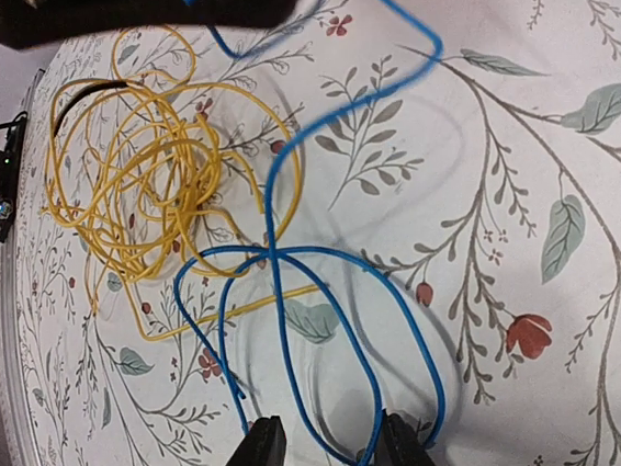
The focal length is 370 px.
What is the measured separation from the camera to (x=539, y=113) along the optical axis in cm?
8.8

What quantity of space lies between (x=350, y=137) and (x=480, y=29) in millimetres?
58

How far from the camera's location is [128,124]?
0.691 ft

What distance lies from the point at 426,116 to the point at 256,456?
103 millimetres

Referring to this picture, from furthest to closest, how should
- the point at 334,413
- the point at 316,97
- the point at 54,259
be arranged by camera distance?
the point at 54,259 → the point at 316,97 → the point at 334,413

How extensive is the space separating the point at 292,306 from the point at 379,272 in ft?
0.105

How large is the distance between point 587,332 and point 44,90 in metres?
0.602

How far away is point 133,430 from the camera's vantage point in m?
0.155

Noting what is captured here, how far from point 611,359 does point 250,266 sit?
0.116 m

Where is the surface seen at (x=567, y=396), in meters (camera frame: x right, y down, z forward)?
(0.063, 0.040, 0.071)

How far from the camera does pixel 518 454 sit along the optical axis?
0.074 meters

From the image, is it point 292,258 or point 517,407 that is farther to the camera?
point 292,258

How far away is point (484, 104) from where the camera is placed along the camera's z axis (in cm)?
9.7

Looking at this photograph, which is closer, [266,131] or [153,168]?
[266,131]

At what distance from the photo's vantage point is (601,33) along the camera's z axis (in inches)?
3.10

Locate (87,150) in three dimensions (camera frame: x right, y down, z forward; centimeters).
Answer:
(-16.9, -6.3, 24.5)

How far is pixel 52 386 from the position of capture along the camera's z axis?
220mm

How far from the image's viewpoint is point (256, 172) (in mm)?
140

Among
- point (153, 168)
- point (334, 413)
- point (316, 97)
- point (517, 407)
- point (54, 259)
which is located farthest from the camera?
point (54, 259)

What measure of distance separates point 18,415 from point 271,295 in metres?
0.364

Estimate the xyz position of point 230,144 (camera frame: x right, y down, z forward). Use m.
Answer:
(-0.033, -0.037, 0.151)

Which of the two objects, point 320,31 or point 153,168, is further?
point 153,168

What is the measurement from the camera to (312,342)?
4.43 inches
